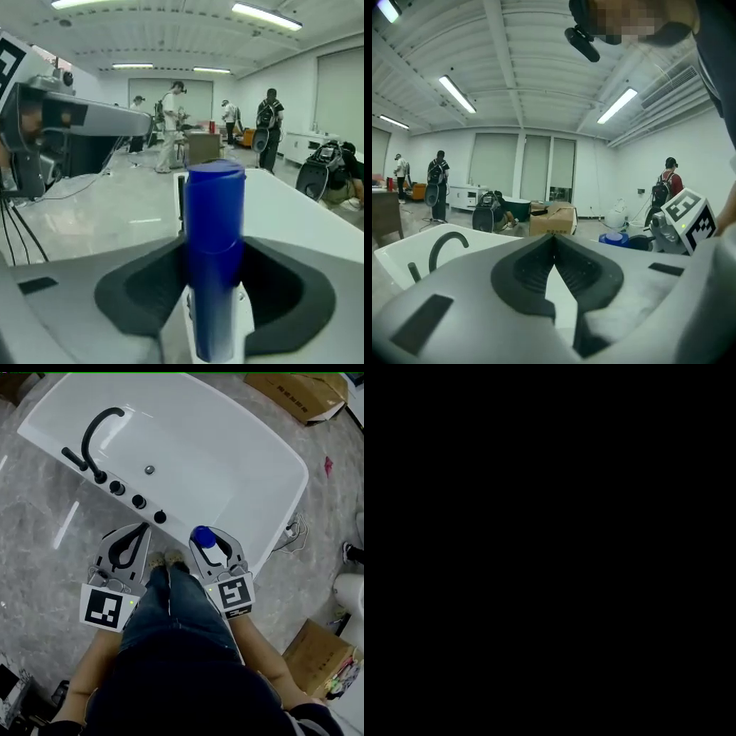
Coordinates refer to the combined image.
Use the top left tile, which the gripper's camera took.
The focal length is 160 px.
Report the depth value at point (196,14).
Options: 6.4 feet | 16.6 feet | 10.3 feet | 4.0 feet
6.4 feet
Report the depth value at point (115,170).
Options: 11.0 feet | 2.7 feet | 5.5 feet
11.0 feet
Report the depth value at point (162,230).
Options: 3.1 feet | 5.3 feet | 1.8 feet | 1.0 feet
5.3 feet
Report the depth value at point (249,53).
Options: 16.1 feet | 11.1 feet
11.1 feet
Report the depth value at point (294,141).
Options: 18.8 feet | 9.3 feet | 4.6 feet
9.3 feet
Report the depth value at point (314,71).
Options: 3.4 feet | 15.9 feet | 7.4 feet
7.4 feet
how far is it point (196,14) to point (115,170)
Options: 7.2 feet | 17.9 feet | 11.3 feet
11.3 feet
Is point (345,159) in excess of 1.4 feet from the lens?
Options: Yes | No
Yes
